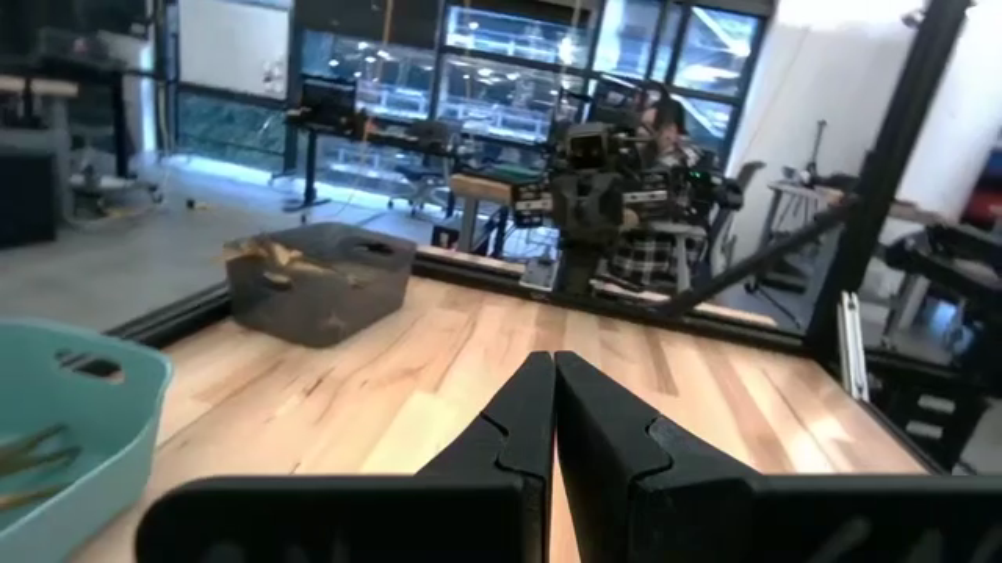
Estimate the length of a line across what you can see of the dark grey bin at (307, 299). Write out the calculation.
Actual size ≈ 19.5 cm
Edges: (232, 295), (408, 275)
Apparent size = √((408 − 232)² + (295 − 275)²) = 177 px
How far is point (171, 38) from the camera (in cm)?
404.5
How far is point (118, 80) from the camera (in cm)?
357.7
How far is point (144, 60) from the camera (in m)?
3.742
